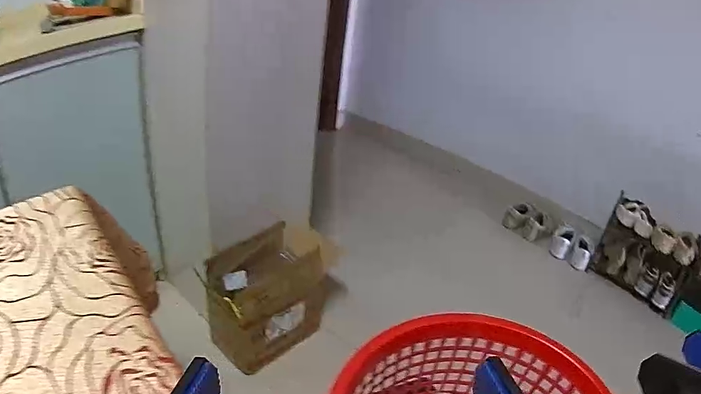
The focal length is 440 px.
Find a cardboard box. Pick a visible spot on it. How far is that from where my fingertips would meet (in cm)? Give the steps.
Where the fingertips would meet: pixel (341, 370), depth ~ 13.1 cm
Cardboard box: pixel (258, 320), depth ~ 97.4 cm
Forward = object depth - fingertip depth = 97.4 - 13.1 = 84.3 cm
Right of the fingertips ~ -19.0 cm
Down from the fingertips ~ 11.2 cm
Distance = sqrt(forward**2 + right**2 + down**2) = sqrt(84.3**2 + (-19.0)**2 + 11.2**2) = 87.1 cm
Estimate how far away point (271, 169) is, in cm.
100.5
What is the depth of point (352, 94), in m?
2.319
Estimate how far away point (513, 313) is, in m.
1.325
